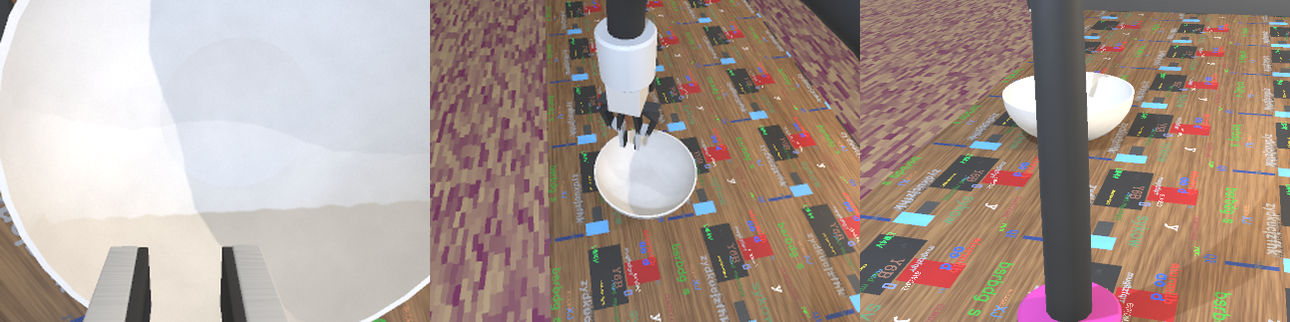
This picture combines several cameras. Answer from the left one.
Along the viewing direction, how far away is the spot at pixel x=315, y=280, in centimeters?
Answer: 20.7 cm
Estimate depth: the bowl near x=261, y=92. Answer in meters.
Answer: 0.202 m
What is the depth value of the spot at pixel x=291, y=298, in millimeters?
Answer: 205 mm
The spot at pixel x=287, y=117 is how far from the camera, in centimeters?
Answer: 20.8 cm
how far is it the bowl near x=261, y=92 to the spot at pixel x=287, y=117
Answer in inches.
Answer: 0.8 in
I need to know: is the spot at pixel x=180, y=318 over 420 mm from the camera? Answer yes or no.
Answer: No
